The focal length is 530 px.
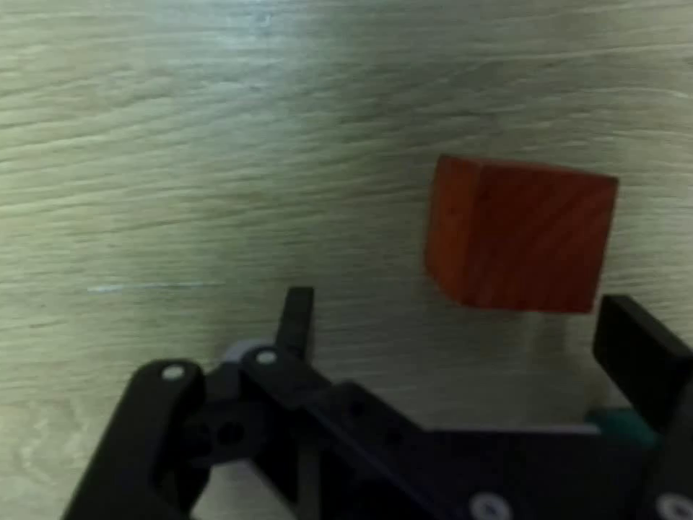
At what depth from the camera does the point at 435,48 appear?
16.6 cm

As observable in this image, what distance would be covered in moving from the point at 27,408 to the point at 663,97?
239 millimetres

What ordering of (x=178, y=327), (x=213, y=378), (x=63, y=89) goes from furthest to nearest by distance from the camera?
1. (x=178, y=327)
2. (x=63, y=89)
3. (x=213, y=378)

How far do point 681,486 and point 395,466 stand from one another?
0.039 meters

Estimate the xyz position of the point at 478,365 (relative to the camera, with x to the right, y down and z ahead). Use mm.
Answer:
(48, 39, 194)

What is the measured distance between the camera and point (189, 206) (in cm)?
17.1

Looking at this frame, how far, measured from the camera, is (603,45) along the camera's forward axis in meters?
0.170

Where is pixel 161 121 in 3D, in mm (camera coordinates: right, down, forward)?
(-57, -43, 164)

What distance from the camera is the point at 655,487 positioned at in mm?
73

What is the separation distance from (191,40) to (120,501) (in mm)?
131

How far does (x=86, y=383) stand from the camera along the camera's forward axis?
0.596 feet

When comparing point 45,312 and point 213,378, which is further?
point 45,312

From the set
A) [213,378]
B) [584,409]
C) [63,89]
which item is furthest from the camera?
[584,409]

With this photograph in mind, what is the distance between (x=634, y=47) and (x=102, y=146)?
0.562 ft

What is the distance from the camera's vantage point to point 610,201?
14.2 cm

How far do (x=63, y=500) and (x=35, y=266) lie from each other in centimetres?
8.7

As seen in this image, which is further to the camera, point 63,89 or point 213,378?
point 63,89

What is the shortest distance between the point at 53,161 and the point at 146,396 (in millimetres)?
100

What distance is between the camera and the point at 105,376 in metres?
0.182

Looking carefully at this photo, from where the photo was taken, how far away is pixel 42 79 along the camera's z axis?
158 mm

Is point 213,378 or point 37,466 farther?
point 37,466

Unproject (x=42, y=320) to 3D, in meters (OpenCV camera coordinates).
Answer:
(-0.101, 0.020, 0.175)

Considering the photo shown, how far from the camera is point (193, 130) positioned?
16.5 centimetres
